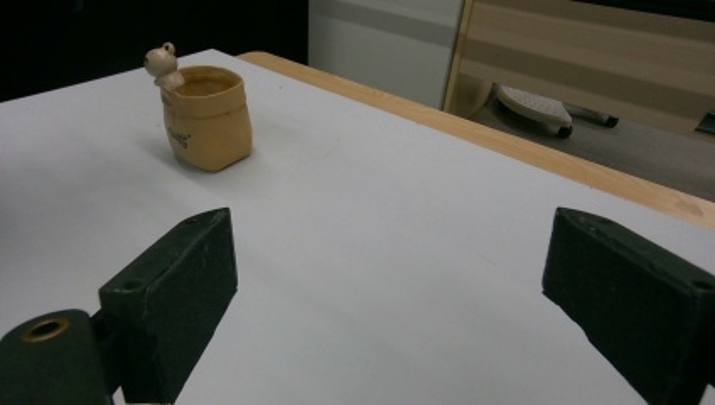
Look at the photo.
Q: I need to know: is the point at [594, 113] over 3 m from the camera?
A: no
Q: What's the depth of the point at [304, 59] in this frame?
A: approximately 1.610 m
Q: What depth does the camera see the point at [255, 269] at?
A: approximately 0.263 m
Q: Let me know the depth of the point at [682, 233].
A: approximately 0.324 m
